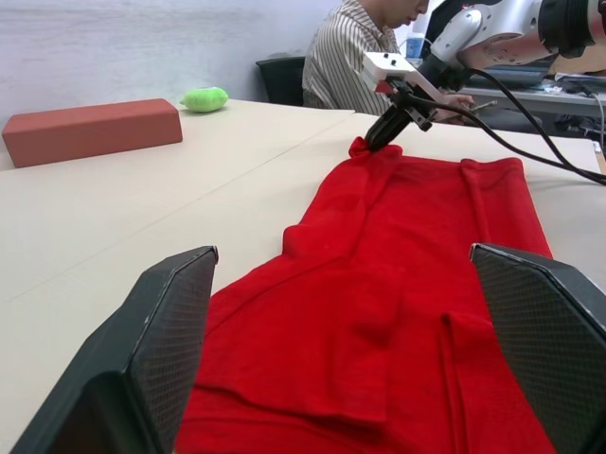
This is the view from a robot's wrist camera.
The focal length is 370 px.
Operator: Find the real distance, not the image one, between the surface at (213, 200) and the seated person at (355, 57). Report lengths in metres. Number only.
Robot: 0.727
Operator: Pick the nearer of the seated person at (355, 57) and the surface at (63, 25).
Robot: surface at (63, 25)
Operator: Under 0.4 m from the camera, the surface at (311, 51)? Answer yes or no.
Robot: no
